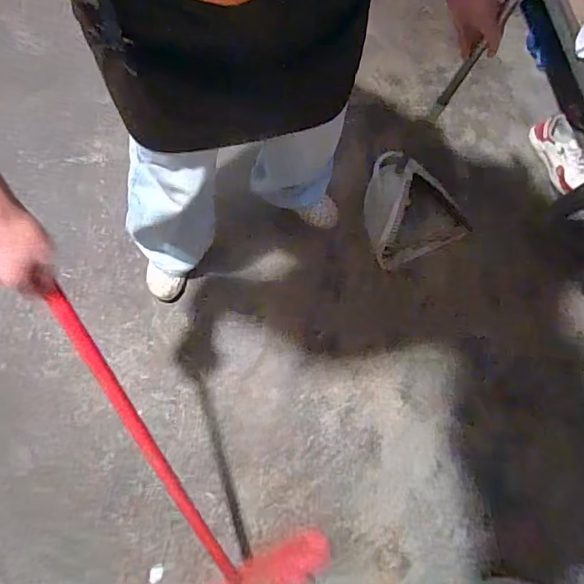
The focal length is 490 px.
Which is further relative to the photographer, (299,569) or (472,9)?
(299,569)

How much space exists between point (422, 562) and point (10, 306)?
1105mm

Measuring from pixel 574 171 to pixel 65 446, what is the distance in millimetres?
1438

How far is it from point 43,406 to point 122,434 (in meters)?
0.196

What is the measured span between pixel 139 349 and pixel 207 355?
6.40 inches

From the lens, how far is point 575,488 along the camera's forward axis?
123.8 centimetres

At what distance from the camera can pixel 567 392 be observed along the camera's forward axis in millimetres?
1274

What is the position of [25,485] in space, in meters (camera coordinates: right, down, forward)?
(-0.562, 0.385, 1.214)

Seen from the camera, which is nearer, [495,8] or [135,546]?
[495,8]

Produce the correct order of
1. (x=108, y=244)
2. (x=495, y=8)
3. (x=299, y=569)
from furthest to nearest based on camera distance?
(x=108, y=244), (x=299, y=569), (x=495, y=8)

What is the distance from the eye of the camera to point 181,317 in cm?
128.6

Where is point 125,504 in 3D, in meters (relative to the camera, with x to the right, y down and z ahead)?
(-0.352, 0.428, 1.218)

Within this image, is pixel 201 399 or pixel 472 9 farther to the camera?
pixel 201 399

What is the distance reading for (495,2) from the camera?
561mm

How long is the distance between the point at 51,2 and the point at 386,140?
1.028 m

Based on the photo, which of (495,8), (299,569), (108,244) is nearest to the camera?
(495,8)

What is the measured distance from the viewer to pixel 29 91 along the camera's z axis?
1301 mm

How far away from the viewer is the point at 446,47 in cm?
132.2

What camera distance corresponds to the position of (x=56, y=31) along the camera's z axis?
1294 mm

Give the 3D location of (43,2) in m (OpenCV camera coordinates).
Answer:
(-0.686, -0.810, 1.253)

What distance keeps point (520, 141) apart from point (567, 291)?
0.447 meters

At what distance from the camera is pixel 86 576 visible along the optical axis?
118.9 cm

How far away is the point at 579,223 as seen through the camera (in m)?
1.240
